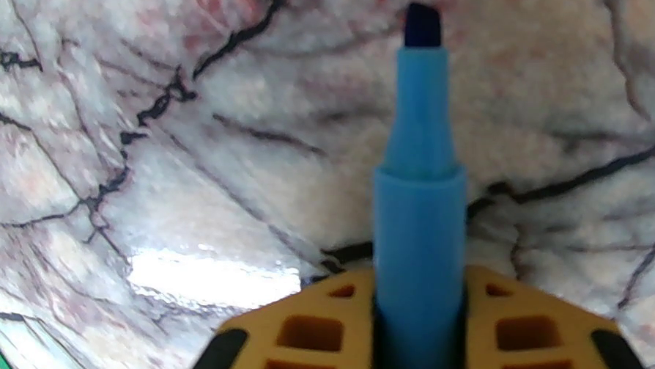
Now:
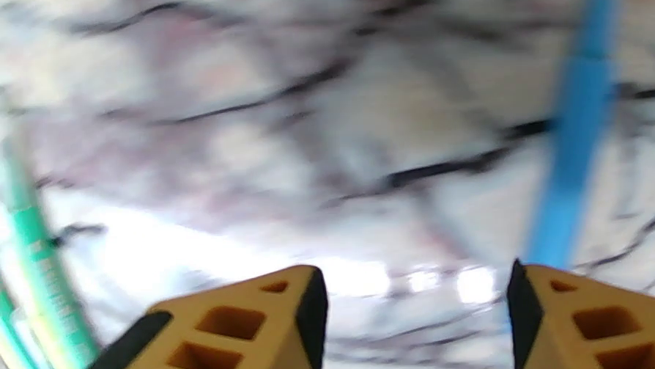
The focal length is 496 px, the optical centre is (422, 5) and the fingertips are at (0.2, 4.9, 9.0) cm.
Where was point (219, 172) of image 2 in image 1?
[59, 277]
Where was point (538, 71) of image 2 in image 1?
[356, 180]
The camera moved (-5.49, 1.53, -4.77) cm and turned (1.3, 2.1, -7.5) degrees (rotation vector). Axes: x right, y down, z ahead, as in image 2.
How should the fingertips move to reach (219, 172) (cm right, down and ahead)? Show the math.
Same point in image 1: (59, 277)
Lens distortion: too large to triangulate
Depth ≈ 13.5 cm
Right of the camera ≈ -6.2 cm
Down from the camera ≈ 5.1 cm
Offset = (right, down, depth) - fingertips = (-6.2, 5.1, 13.5) - (0.2, 4.9, 9.0) = (-6.4, 0.2, 4.5) cm
Would closing now pinch that exact spot? no
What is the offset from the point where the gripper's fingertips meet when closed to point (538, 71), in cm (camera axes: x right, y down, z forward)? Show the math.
Same point in image 1: (356, 180)
Lens distortion: small
Without the rotation = (356, 180) rotated by (-1.3, -2.1, 7.5) degrees = (313, 182)
Shift in x = 313 - 538 = -225 px
Pixels from centre = 313 - 422 = -109 px
Depth = (focal length * move right - pixels from centre * move ahead) / shift = (496 * (-5.49) - (-109) * (-4.77)) / (-225) = (-2723.04 - 519.93) / (-225) = -3242.97 / (-225) = 14.4 cm
Right of the camera ≈ 3.5 cm
Down from the camera ≈ 2.0 cm
Offset = (right, down, depth) - fingertips = (3.5, 2.0, 14.4) - (0.2, 4.9, 9.0) = (3.3, -2.9, 5.4) cm
Would closing now pinch that exact spot? no
